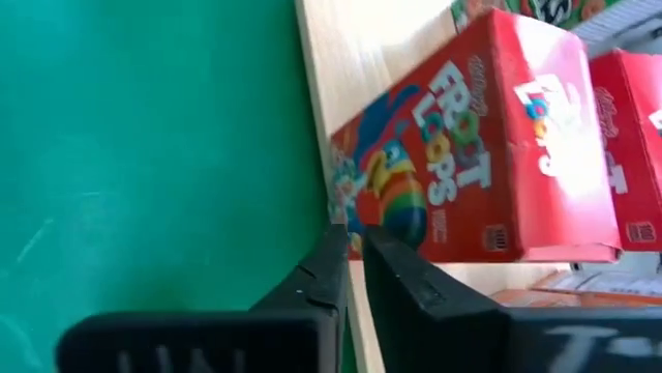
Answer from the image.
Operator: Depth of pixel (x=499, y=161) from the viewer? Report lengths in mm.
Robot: Approximately 93 millimeters.
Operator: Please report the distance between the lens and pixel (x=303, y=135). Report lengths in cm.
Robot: Maybe 24.3 centimeters.
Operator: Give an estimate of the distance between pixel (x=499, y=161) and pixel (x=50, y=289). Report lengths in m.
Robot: ~0.211 meters
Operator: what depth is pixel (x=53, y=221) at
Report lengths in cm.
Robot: 17.5 centimeters.
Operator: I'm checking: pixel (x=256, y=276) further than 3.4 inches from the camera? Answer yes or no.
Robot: yes
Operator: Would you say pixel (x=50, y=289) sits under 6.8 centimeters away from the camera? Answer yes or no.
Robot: no
